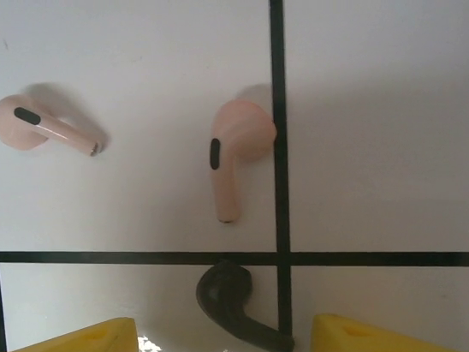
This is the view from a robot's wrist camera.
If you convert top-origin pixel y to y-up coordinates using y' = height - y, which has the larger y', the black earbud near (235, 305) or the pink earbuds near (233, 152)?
The pink earbuds
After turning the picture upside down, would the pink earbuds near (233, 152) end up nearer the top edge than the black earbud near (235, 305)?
No
